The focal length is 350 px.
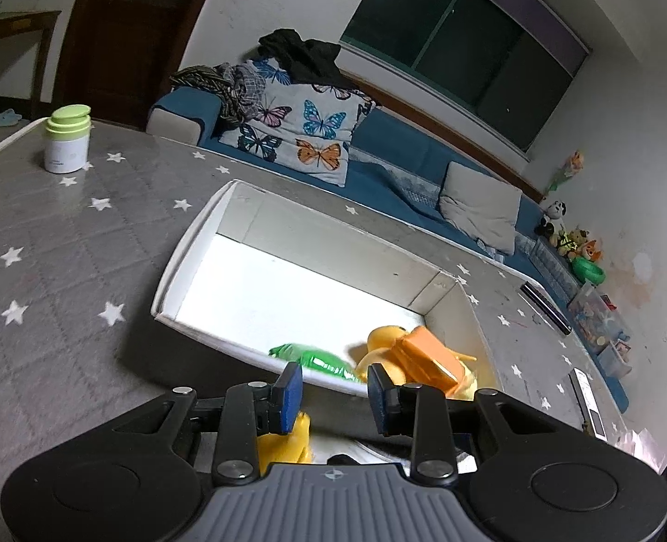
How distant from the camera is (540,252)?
7.217 feet

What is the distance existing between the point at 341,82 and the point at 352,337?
5.082 feet

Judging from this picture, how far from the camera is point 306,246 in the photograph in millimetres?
367

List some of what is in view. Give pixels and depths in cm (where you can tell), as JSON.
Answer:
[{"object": "green lid", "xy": [68, 123], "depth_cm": 28.9}, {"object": "orange block toy", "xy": [430, 356], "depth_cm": 24.2}, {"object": "yellow-orange toy", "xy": [384, 337]}, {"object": "black remote", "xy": [545, 307], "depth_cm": 68.4}, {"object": "yellow toy", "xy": [286, 443]}, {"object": "butterfly cushion", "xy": [300, 134], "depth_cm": 149.4}]

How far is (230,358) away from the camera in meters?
0.183

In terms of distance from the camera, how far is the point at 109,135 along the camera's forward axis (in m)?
0.429

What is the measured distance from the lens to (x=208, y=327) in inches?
10.41

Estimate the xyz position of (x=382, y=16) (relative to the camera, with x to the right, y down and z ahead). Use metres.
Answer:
(0.359, -1.906, 2.030)

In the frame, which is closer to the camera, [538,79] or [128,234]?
[128,234]

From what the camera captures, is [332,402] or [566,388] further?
[566,388]

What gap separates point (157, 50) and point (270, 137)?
1090 millimetres

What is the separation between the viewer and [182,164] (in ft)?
1.485

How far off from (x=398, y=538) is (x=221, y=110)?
152.7 centimetres

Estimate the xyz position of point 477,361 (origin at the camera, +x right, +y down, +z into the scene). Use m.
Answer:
(0.145, 0.089, 0.315)

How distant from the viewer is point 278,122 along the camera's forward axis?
1.456 meters

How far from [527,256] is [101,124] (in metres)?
2.567

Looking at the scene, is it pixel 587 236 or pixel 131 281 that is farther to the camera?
pixel 587 236

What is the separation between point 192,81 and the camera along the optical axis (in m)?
1.191
